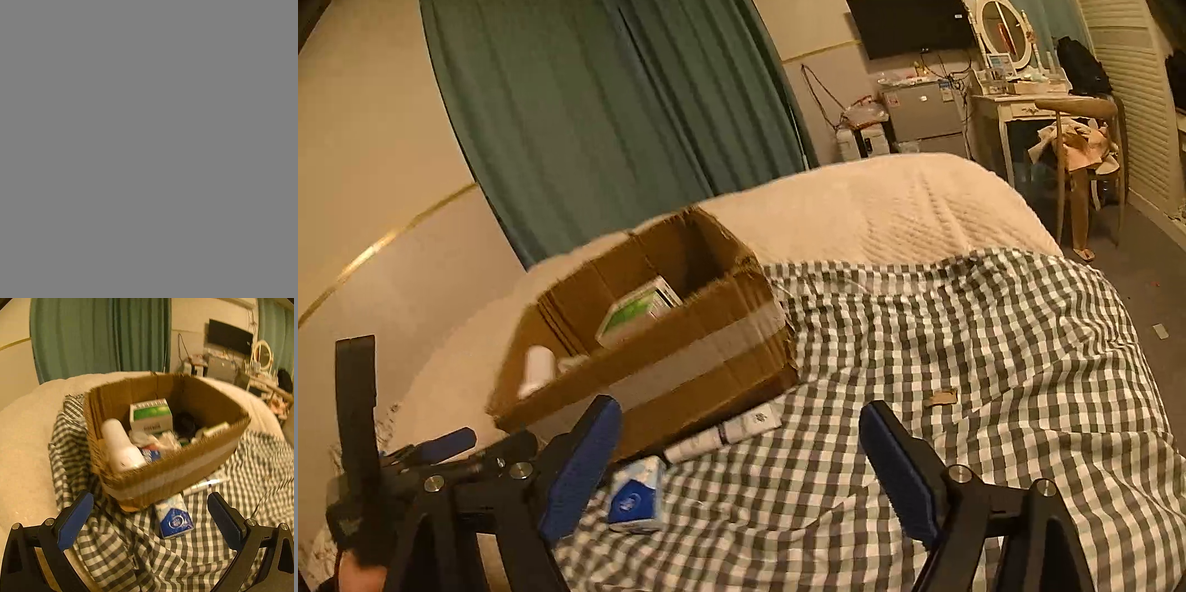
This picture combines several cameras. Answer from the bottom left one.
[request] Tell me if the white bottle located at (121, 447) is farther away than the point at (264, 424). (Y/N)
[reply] N
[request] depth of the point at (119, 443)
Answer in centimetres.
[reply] Roughly 17.3 centimetres from the viewpoint.
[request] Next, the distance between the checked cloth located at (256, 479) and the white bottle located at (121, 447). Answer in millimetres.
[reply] Roughly 352 millimetres.
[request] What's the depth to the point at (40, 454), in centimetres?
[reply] It's roughly 21.8 centimetres from the lens.
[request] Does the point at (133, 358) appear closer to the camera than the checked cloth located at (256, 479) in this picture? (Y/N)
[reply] N
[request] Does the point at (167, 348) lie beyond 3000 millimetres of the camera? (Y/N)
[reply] N
